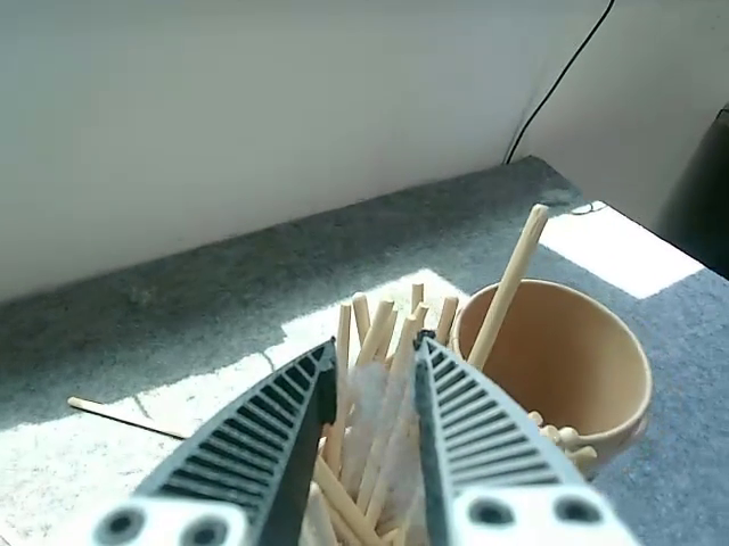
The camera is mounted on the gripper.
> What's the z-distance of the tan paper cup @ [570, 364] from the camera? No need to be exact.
approximately 23 cm
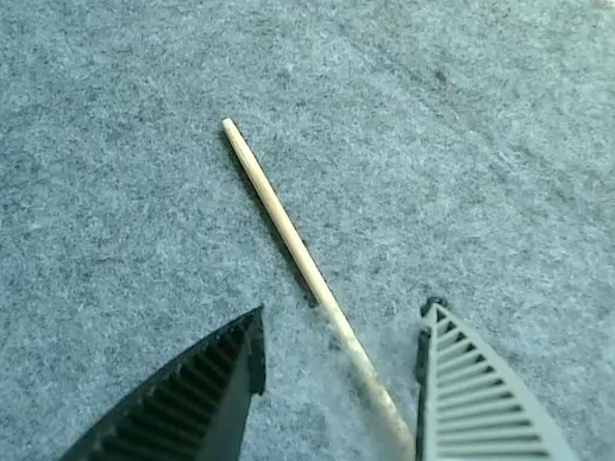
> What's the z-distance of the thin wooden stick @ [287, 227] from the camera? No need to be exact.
approximately 19 cm
